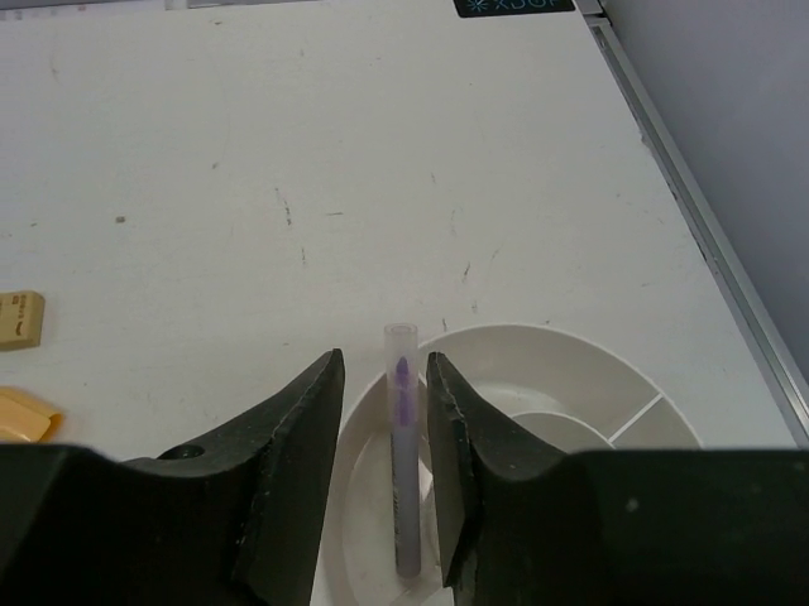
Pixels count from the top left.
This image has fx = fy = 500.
the yellow cap seen at <29, 419> sideways distance from gripper (cm; count right as positive): -19.0
forward gap from fingertips along the gripper's pointing direction to the yellow cap seen at <29, 419> (cm): 3.4
